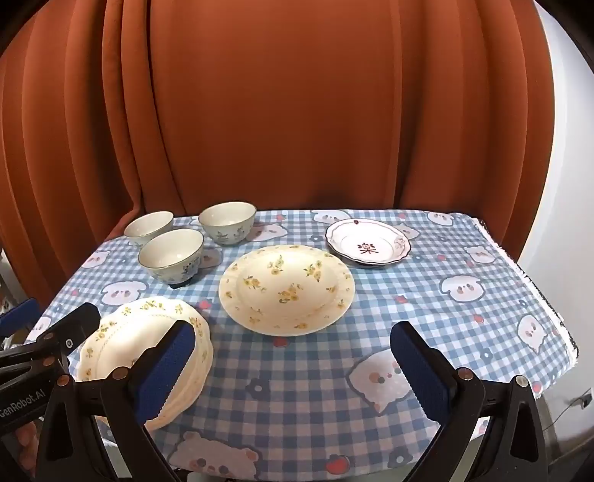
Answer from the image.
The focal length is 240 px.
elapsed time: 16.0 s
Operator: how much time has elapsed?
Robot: 16.0 s
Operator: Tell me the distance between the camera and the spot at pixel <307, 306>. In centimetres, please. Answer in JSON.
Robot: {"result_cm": 34.1}
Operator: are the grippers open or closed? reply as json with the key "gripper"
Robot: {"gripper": "open"}
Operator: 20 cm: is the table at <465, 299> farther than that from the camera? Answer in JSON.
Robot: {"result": true}
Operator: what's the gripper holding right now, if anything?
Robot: it isn't holding anything.
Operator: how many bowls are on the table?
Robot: three bowls
